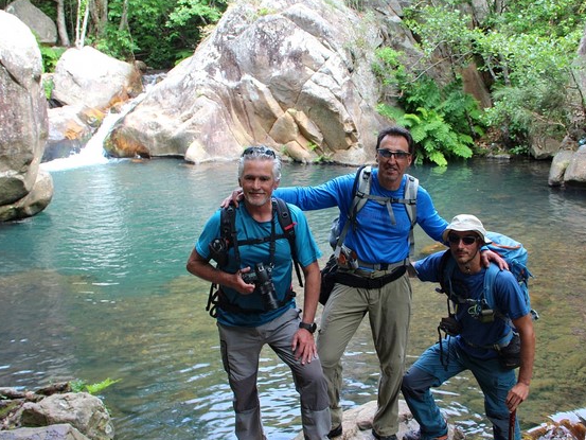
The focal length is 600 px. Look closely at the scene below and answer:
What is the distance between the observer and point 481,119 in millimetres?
22044

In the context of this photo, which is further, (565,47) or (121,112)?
(121,112)

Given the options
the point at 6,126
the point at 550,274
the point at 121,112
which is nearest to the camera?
the point at 550,274

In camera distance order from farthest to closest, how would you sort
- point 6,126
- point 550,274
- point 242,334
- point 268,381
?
1. point 6,126
2. point 550,274
3. point 268,381
4. point 242,334

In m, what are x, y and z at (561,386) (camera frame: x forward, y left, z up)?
(5.66, -2.63, -1.63)

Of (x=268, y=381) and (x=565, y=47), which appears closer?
(x=268, y=381)

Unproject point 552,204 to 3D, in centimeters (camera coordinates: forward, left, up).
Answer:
(1439, -642, 40)

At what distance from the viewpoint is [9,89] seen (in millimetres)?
12387

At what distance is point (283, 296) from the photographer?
3.65m

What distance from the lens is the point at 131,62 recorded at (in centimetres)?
3316

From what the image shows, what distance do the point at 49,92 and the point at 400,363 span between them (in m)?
27.8

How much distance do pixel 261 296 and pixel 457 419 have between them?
2760 millimetres

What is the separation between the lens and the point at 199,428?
5323 mm

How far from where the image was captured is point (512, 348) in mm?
3548

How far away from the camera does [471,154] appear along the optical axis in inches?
862

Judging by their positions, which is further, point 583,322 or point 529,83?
point 529,83

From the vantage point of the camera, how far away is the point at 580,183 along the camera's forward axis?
52.6ft

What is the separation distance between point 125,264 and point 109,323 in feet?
9.16

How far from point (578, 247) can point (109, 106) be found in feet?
76.3

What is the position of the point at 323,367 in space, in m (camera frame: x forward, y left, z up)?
(3.78, -0.20, -0.93)

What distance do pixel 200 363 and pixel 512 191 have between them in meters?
12.0

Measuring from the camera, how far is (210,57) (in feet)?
83.2

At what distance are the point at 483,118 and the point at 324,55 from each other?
6479 mm
